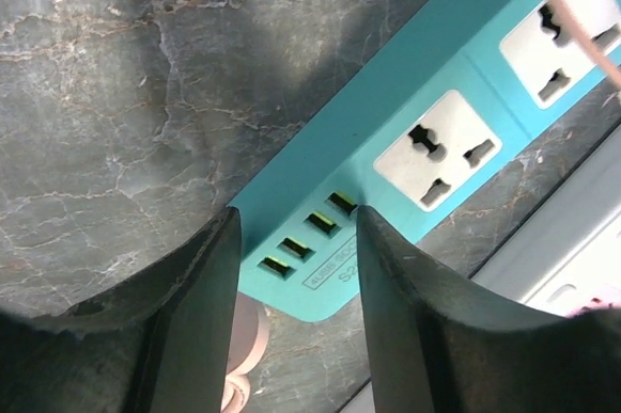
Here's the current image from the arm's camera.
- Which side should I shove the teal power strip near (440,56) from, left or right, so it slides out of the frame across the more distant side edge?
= right
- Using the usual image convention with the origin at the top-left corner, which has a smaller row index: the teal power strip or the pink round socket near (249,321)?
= the teal power strip
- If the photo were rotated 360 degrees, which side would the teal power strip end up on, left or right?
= right
